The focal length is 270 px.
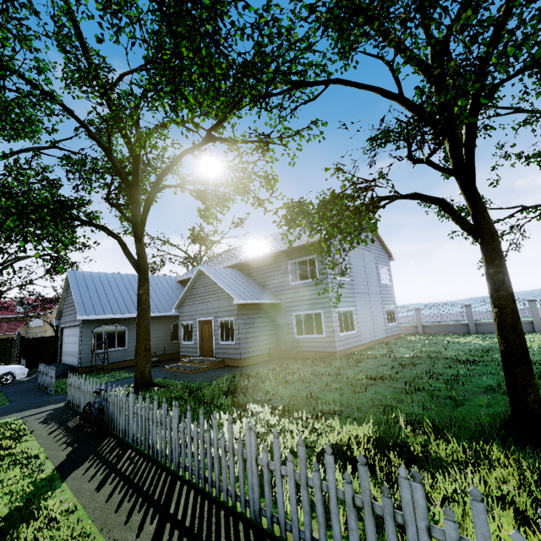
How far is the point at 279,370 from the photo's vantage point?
11.6m

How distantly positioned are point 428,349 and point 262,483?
13041mm

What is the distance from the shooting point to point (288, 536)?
3135 millimetres

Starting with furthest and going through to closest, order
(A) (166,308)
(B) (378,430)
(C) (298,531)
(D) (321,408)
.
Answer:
(A) (166,308)
(D) (321,408)
(B) (378,430)
(C) (298,531)

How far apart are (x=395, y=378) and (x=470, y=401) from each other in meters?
2.59

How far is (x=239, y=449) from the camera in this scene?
372 cm

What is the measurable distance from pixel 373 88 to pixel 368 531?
327 inches

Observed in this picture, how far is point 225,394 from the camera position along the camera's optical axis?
855cm

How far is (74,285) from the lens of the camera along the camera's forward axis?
17.5 metres

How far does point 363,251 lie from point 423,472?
15867 mm

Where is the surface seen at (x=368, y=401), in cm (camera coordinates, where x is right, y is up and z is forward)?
(247, -331, 685)

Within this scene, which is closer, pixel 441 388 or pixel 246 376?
pixel 441 388

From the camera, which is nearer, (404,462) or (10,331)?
(404,462)

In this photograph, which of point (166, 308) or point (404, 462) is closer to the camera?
point (404, 462)

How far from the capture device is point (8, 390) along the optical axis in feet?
43.7

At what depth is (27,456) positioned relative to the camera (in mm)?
5727

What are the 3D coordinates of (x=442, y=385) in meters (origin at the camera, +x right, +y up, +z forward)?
(5.04, -3.35, 7.92)

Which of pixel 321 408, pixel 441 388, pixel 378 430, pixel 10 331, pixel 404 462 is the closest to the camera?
pixel 404 462

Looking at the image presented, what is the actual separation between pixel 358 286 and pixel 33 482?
51.3 ft

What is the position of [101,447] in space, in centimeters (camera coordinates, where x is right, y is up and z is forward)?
(-370, -389, 594)

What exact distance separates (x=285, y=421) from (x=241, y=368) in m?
7.68

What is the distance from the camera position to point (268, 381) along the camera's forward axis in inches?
382

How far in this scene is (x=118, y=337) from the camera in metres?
17.3
